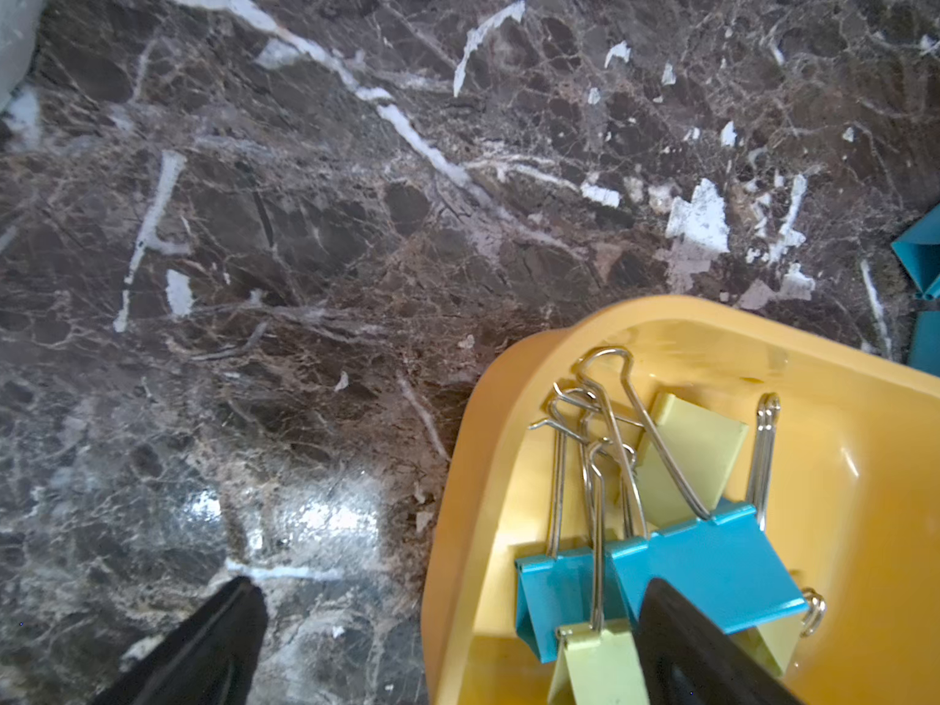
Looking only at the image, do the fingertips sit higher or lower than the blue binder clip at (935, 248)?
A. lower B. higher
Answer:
A.
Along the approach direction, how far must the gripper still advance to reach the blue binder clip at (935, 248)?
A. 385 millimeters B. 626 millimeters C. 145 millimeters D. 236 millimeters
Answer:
C.
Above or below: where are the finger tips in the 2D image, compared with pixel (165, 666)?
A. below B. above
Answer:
B.
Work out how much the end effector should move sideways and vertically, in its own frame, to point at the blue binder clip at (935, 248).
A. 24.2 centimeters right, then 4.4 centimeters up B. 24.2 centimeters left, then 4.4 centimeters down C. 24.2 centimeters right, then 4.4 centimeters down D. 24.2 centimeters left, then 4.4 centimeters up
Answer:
A.
